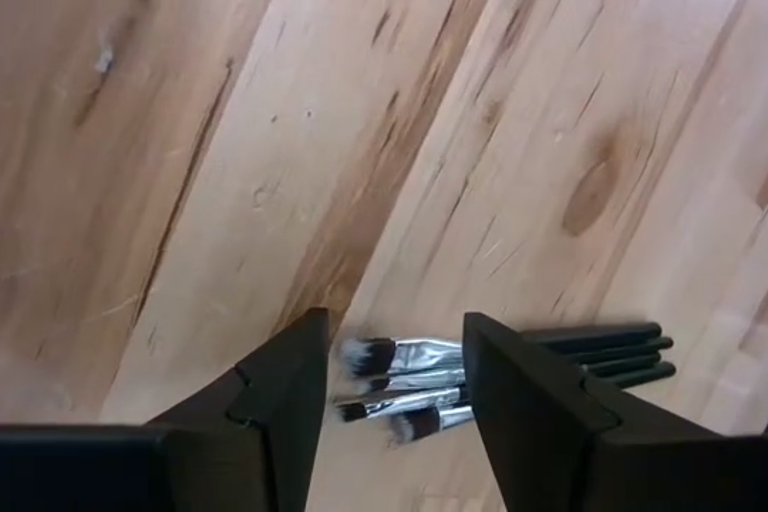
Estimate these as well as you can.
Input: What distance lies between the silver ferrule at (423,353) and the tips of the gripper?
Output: approx 11 mm
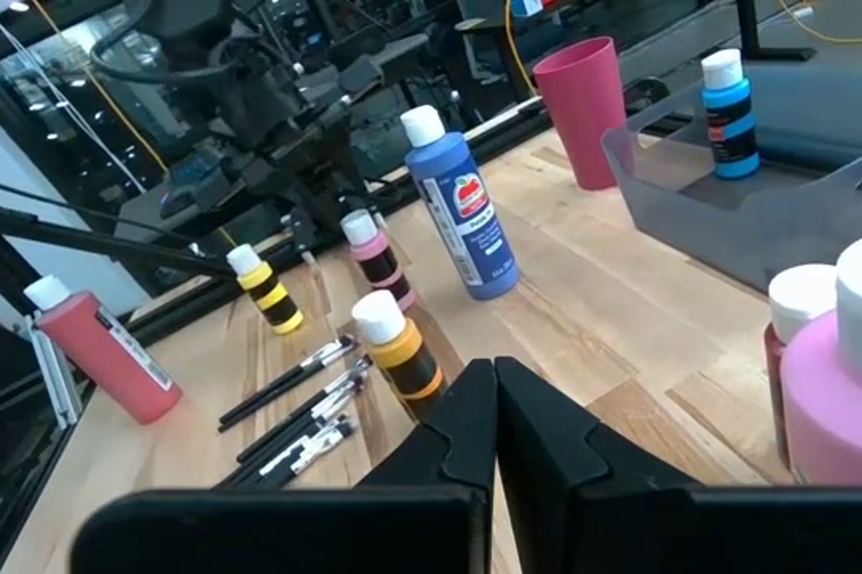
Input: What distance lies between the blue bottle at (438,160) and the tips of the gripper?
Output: approx 299 mm
